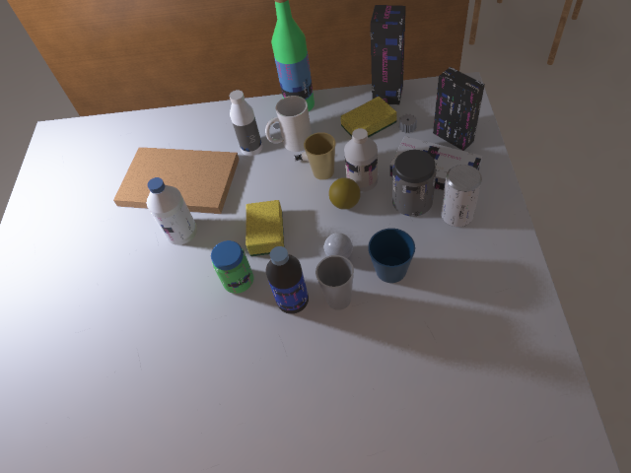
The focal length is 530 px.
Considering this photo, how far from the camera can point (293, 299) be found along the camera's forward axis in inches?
37.56

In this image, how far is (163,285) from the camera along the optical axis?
3.503 feet

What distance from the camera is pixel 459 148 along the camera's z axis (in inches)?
46.70

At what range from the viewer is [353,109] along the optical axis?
4.103ft

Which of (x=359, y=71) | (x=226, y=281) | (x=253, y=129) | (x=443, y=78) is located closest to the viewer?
(x=226, y=281)

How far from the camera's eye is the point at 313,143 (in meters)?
1.152

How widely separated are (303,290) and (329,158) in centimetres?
31.3

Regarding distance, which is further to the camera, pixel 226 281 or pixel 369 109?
pixel 369 109

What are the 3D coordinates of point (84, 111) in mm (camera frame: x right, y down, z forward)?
(-710, -383, 1642)

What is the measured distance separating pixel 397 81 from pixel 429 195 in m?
0.337

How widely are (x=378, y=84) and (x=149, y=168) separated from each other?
57.0 centimetres

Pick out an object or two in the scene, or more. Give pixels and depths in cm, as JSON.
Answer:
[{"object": "ball", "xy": [338, 245], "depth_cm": 101.1}, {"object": "jar", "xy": [413, 182], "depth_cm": 100.8}, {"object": "bottle", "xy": [362, 160], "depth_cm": 106.8}]

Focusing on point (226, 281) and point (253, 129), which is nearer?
point (226, 281)

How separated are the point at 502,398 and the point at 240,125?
76.0 centimetres

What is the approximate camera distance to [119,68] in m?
1.519

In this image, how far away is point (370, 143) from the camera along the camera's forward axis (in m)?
1.069

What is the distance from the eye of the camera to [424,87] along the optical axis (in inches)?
51.88

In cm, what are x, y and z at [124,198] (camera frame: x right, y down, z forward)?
(-42.2, -8.4, 118.0)
